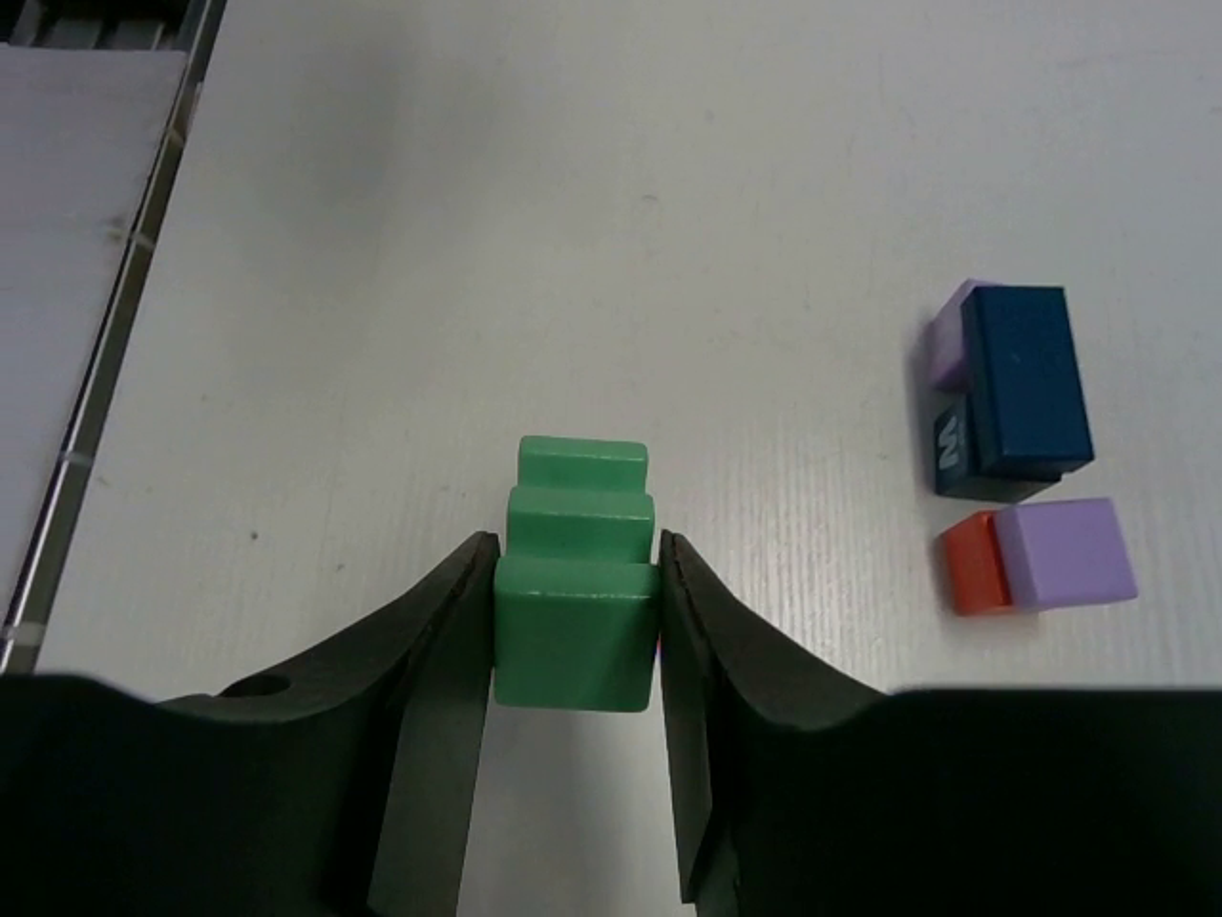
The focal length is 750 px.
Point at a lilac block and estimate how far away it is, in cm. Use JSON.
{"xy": [948, 335], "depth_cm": 26.4}
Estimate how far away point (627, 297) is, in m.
0.29
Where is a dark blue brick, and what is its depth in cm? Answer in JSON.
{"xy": [1026, 373], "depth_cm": 22.9}
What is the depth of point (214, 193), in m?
0.31
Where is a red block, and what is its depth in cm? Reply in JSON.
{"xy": [972, 568], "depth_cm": 23.6}
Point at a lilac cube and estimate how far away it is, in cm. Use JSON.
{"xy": [1066, 551], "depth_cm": 21.1}
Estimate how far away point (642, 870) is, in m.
0.23
